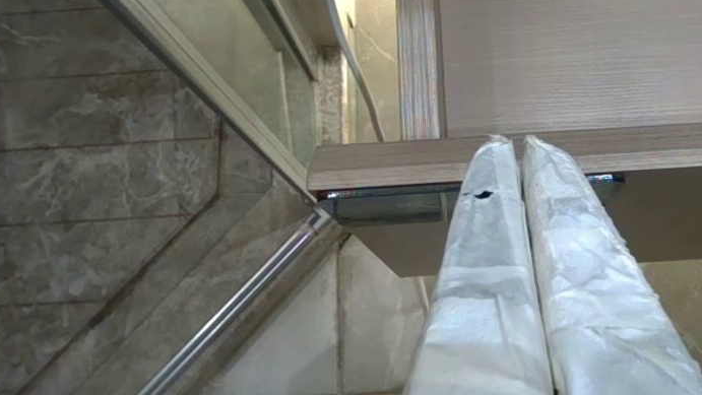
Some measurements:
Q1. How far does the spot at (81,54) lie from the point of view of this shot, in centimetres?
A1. 55.7 centimetres

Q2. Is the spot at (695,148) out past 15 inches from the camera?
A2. nope

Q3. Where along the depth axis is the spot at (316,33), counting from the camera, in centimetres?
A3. 49.2 centimetres

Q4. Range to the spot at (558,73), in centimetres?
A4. 31.7 centimetres

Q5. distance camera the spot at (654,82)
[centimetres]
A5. 30.7 centimetres

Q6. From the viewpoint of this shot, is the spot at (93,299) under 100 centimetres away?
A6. yep

